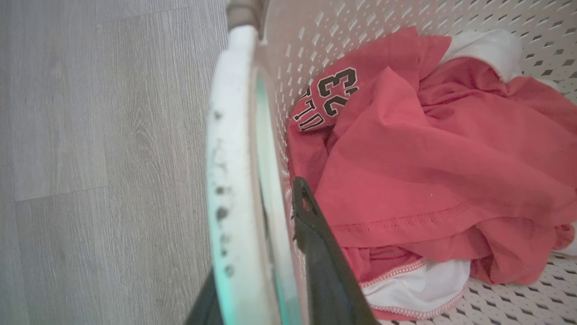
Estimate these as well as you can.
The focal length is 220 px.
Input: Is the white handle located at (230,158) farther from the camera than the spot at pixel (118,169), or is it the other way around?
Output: spot at pixel (118,169)
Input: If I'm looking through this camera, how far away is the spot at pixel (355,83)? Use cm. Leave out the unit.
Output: 15.9
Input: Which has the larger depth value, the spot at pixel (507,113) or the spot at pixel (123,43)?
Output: spot at pixel (123,43)
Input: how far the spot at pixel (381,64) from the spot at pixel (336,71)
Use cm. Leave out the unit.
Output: 3.2
